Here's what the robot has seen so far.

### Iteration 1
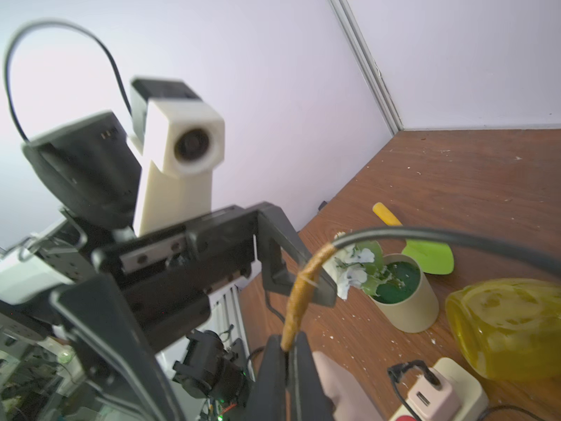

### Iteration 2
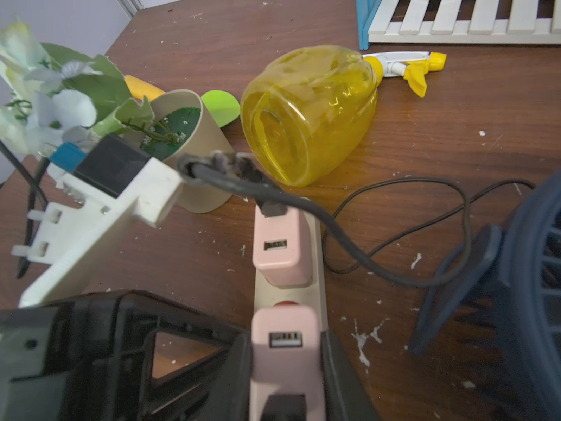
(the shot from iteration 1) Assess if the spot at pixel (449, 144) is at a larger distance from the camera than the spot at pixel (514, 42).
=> Yep
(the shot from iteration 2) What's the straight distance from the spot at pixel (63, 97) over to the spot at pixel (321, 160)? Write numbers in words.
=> Sixteen centimetres
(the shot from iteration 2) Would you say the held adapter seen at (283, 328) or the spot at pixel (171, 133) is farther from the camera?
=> The spot at pixel (171, 133)
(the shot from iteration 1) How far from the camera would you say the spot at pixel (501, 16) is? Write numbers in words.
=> Forty-one centimetres
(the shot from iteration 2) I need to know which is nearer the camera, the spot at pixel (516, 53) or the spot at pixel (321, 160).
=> The spot at pixel (321, 160)
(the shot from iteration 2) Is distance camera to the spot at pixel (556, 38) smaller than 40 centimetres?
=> Yep
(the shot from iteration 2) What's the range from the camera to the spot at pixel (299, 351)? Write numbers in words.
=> Seven centimetres
